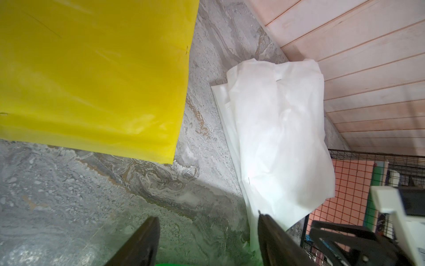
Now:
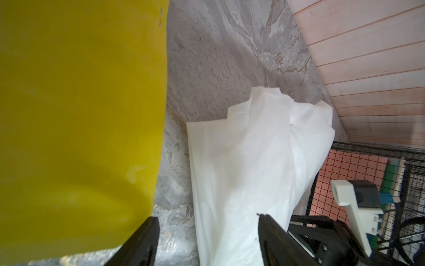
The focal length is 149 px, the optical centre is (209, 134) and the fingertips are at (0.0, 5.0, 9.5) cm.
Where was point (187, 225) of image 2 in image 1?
[194, 182]
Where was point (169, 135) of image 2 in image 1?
[187, 117]
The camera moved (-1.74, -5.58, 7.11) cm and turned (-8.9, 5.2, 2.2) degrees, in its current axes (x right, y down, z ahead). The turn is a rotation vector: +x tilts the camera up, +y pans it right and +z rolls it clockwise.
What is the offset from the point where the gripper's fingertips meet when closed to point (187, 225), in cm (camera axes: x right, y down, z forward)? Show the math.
Same point in image 1: (194, 182)
Lens distortion: small
Without the rotation = (194, 182) rotated by (8.9, -5.2, -2.2) degrees = (182, 159)
Shift in y = 159 − 225 = -66 px
Pixels from centre = 159 − 134 = 25 px
Depth = (focal length × move down − pixels from centre × move ahead) ÷ shift = (149 × (-5.58) − 25 × 7.11) ÷ (-66) = (-831.42 − 177.75) ÷ (-66) = -1009.17 ÷ (-66) = 15.3 cm
Right of the camera ≈ -2.2 cm
Down from the camera ≈ 8.7 cm
Offset = (right, down, depth) − fingertips = (-2.2, 8.7, 15.3) − (0.0, 5.0, 9.5) = (-2.2, 3.7, 5.8) cm
Would closing now pinch that exact spot? no
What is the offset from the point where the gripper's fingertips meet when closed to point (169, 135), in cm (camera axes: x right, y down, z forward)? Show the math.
Same point in image 1: (187, 117)
Lens distortion: small
Without the rotation = (187, 117) rotated by (8.9, -5.2, -2.2) degrees = (171, 94)
Shift in y = 94 − 135 = -41 px
Pixels from centre = 94 − 134 = -40 px
Depth = (focal length × move down − pixels from centre × move ahead) ÷ shift = (149 × (-5.58) − (-40) × 7.11) ÷ (-41) = (-831.42 − (-284.4)) ÷ (-41) = -547.02 ÷ (-41) = 13.3 cm
Right of the camera = (x − centre x) × depth ÷ focal length = (169 − 209) × 13.3 ÷ 149 = -3.6 cm
Down from the camera = (y − centre y) × depth ÷ focal length = (135 − 134) × 13.3 ÷ 149 = 0.1 cm
Offset = (right, down, depth) − fingertips = (-3.6, 0.1, 13.3) − (0.0, 5.0, 9.5) = (-3.6, -4.9, 3.8) cm
Would closing now pinch that exact spot? no
